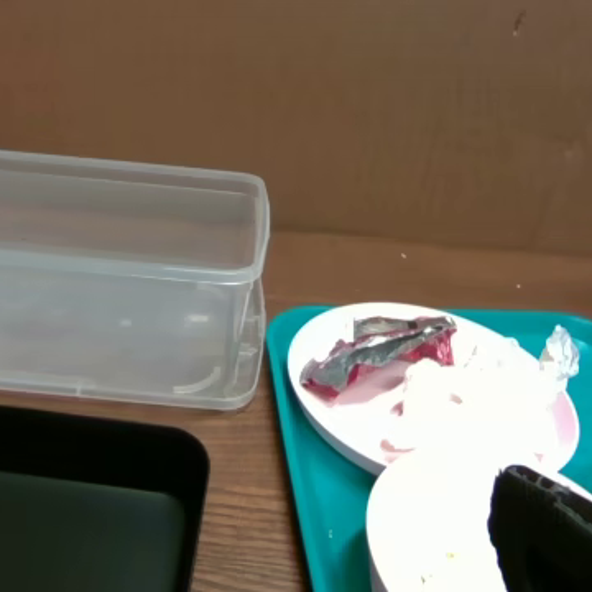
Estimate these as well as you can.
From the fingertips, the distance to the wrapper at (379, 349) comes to 269 mm.
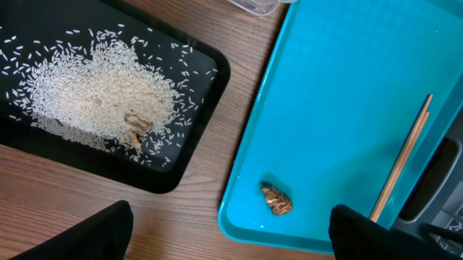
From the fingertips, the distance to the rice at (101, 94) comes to 245 mm.
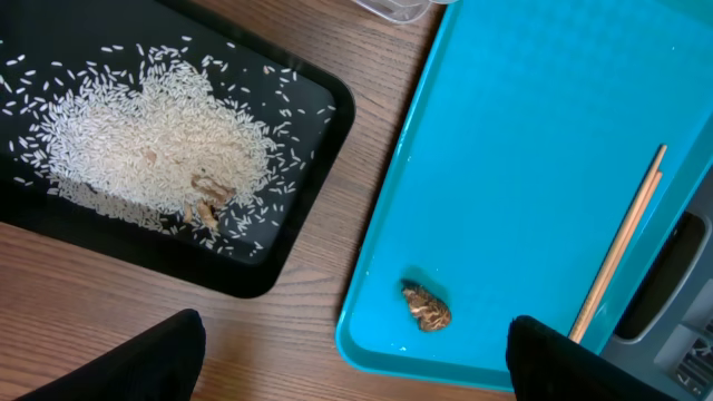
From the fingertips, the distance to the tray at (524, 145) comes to 285 mm.
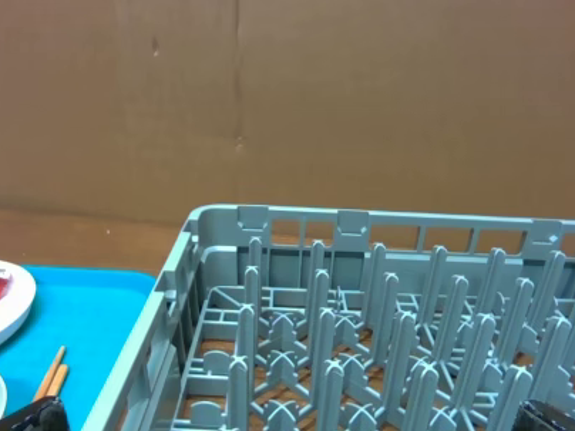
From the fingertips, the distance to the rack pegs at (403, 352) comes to 224 mm.
